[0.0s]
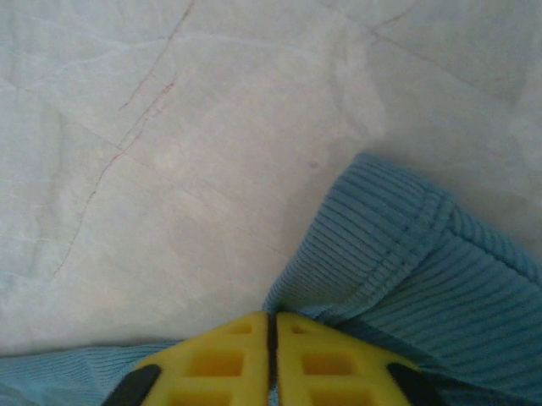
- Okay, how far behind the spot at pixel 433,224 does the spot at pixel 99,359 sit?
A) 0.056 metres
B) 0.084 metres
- B
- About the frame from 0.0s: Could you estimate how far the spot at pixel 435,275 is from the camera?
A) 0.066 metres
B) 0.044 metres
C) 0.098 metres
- A
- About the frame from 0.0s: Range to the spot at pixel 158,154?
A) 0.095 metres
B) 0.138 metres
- A
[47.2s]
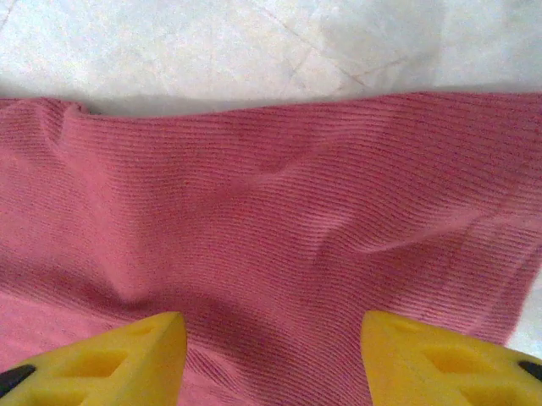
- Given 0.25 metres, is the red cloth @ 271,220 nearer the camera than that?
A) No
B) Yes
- B
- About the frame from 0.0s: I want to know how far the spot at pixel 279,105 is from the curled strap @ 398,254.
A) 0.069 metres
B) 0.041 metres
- B
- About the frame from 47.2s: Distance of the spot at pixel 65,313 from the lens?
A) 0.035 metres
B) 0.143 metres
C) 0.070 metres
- B
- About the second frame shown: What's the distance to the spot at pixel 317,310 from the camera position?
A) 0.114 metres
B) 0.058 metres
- A
